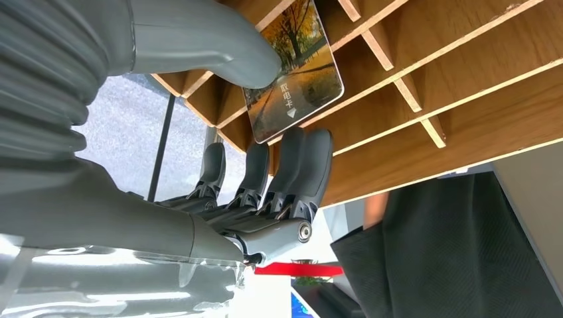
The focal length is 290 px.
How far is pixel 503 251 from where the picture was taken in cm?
57.7

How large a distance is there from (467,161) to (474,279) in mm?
578

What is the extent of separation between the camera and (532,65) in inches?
4.23

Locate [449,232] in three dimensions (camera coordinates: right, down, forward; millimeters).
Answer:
(362, 149, 607)

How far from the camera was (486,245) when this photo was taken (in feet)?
1.925

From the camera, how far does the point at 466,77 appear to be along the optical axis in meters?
0.124

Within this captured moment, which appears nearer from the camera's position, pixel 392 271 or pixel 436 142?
pixel 436 142

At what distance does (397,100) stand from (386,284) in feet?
2.055

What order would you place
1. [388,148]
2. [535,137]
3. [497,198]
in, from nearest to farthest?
[535,137], [388,148], [497,198]

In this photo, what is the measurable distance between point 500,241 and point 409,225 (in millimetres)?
174

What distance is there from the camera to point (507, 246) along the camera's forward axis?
579 millimetres

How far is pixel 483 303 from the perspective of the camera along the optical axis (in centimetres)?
55.6

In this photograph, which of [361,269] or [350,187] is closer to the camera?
[350,187]

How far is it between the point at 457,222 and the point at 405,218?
0.105 metres

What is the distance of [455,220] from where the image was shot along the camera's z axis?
24.08 inches

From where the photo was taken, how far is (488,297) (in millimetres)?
556

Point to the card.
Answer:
(295, 63)

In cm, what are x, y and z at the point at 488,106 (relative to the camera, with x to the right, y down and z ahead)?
(10.0, -2.7, 13.7)
